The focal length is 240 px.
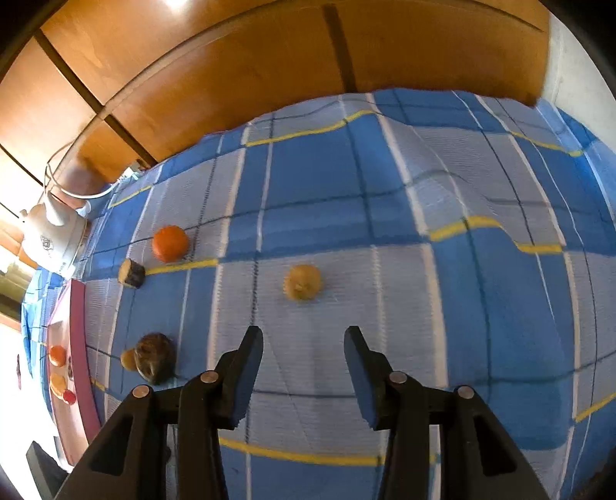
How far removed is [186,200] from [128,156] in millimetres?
251

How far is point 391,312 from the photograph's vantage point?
0.485ft

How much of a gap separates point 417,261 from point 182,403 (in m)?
0.16

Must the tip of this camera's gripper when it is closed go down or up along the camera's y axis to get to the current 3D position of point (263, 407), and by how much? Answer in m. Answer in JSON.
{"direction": "down", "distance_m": 0.061}

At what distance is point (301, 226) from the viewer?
7.58 inches

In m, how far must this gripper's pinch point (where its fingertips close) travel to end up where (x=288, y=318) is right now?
0.04

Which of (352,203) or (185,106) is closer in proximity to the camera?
(352,203)

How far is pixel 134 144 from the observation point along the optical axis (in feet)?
1.03

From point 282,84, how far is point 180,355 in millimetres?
351

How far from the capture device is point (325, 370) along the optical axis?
14.5 cm

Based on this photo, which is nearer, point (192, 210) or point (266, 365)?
point (266, 365)

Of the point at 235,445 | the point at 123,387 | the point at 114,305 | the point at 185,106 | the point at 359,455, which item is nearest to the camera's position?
the point at 359,455

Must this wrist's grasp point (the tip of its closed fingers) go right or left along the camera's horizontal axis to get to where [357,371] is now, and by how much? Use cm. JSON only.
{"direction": "right", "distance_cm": 2.1}

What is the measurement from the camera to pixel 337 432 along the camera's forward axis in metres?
0.12

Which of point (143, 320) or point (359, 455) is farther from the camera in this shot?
point (143, 320)

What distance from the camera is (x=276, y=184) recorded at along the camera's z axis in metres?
0.22

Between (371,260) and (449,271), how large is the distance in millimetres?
57

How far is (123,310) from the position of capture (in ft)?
0.73

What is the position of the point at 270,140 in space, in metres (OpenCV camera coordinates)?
(-0.039, -0.152, 0.250)

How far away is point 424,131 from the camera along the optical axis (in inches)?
7.81

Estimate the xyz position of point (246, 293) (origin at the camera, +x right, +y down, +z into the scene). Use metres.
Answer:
(-0.045, 0.020, 0.184)

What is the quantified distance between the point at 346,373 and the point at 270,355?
5.5cm

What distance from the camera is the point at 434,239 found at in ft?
0.50

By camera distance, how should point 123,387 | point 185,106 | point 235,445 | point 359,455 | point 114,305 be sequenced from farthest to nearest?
point 185,106, point 114,305, point 123,387, point 235,445, point 359,455

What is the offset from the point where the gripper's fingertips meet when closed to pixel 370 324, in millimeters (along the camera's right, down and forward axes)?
(43, 1, 19)

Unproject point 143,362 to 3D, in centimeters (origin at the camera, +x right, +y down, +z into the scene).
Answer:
(-14.0, 8.3, 16.1)

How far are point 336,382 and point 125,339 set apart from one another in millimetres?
237
